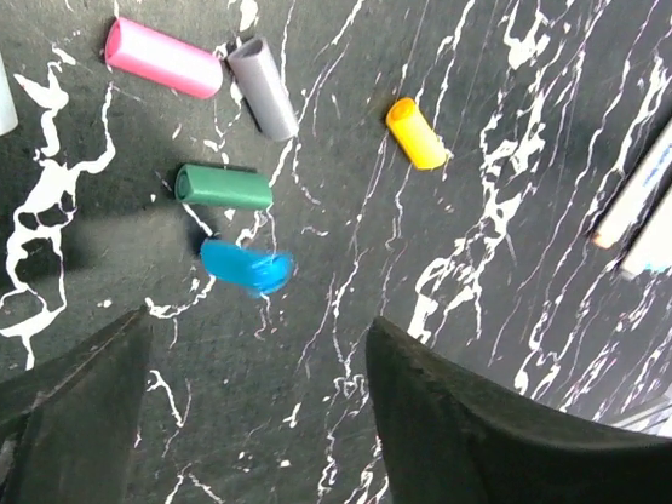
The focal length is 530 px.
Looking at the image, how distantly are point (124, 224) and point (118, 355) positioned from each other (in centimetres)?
5.6

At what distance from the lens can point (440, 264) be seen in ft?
0.888

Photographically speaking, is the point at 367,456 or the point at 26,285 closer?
the point at 26,285

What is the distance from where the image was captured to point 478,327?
1.073 ft

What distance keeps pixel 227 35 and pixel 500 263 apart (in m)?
0.211

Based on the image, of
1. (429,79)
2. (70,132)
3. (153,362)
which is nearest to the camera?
(70,132)

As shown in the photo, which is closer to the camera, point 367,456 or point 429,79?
point 429,79

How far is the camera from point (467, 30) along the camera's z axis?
0.686 ft

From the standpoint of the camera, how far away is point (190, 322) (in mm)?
190

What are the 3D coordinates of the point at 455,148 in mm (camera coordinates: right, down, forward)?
(51, -45, 237)

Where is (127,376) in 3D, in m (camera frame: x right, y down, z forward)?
(-0.051, 0.030, 0.122)

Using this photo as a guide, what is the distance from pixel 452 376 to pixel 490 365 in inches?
10.90

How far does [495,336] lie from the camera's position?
0.345 metres

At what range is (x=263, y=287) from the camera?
16.7 cm

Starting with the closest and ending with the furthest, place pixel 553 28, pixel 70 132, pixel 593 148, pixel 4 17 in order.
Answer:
pixel 4 17 < pixel 70 132 < pixel 553 28 < pixel 593 148

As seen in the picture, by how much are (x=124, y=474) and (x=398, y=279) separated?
6.40 inches

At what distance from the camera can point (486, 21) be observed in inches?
8.37

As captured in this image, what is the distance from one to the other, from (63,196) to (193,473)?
0.486 feet

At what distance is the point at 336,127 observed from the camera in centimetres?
19.1

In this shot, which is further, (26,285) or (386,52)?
(386,52)

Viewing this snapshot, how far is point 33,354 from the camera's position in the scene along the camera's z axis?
0.513ft

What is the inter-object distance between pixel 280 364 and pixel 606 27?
0.217 metres

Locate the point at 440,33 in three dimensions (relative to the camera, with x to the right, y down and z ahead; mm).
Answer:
(38, -81, 201)
